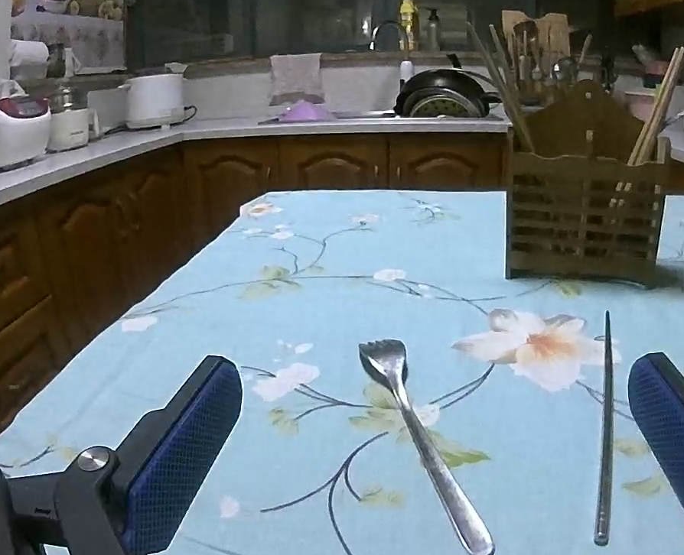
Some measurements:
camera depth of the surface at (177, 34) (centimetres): 207.9
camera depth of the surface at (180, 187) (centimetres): 161.5
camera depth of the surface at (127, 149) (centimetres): 124.1
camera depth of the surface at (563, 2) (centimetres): 171.9
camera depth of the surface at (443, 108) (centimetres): 147.6
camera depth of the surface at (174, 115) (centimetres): 177.9
